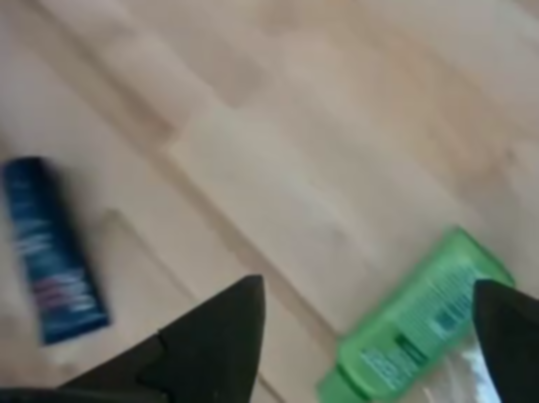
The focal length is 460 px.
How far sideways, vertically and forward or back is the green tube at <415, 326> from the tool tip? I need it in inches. 1.0 right / 2.0 down / 2.6 forward
